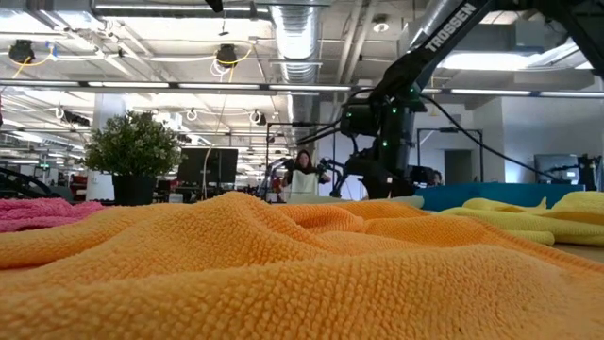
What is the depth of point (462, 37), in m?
0.525
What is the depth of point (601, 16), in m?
0.410
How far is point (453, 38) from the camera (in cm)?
50.8
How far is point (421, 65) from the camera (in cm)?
52.1
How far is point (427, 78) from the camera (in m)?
0.556
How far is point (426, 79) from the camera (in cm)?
55.3
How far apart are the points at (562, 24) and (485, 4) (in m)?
0.111
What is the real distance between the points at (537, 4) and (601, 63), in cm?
13.7
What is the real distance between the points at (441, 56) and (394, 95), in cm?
10.0
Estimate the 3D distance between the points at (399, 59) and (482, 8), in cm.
14.2
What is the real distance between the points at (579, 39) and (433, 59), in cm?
19.0
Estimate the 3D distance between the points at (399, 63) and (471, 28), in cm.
12.8
